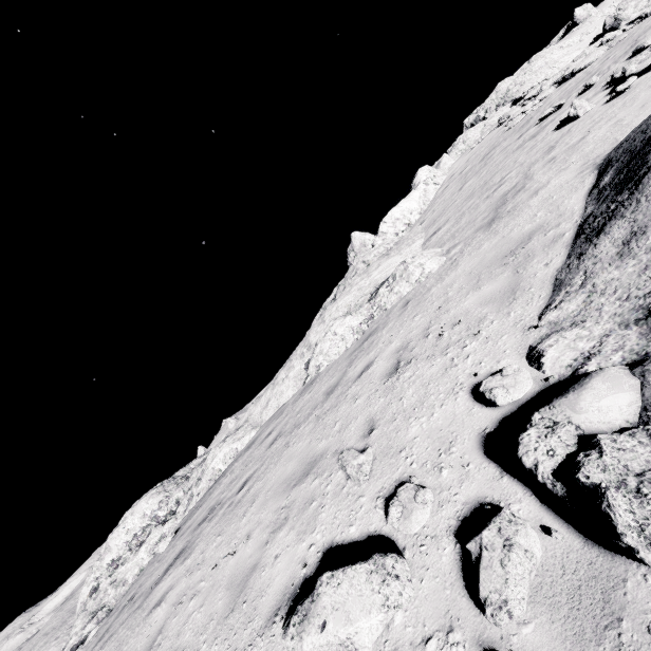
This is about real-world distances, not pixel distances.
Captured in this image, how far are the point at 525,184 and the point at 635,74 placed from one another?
5.36m

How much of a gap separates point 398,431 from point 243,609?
2.95 m

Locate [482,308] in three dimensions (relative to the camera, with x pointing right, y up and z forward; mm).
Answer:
(2595, 285, 5631)

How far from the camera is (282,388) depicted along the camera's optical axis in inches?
482

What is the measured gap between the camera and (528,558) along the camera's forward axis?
2.33 m

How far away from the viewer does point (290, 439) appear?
7.53 metres

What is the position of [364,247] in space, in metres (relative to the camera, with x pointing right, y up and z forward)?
(2.66, 5.35, 23.45)

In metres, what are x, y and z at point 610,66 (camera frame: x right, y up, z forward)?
(11.72, 10.67, 14.21)

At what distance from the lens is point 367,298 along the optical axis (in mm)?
11101

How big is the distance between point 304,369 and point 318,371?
1405mm

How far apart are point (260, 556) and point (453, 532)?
10.1 feet

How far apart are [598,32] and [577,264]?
77.6 m

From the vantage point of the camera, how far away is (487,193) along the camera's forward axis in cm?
1151

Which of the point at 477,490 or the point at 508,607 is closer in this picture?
the point at 508,607

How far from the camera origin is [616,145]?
7.09 m

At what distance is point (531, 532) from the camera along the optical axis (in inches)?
98.1

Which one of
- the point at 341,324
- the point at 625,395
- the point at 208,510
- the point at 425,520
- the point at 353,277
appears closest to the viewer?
the point at 625,395

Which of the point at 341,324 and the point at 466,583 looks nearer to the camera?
the point at 466,583

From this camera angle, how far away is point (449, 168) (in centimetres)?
2824

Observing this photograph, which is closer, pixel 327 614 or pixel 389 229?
pixel 327 614

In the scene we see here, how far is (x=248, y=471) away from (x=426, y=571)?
6.13 meters

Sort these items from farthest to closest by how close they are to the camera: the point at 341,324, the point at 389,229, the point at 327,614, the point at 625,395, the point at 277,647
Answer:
the point at 389,229 → the point at 341,324 → the point at 277,647 → the point at 327,614 → the point at 625,395

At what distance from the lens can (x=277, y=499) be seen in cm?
565
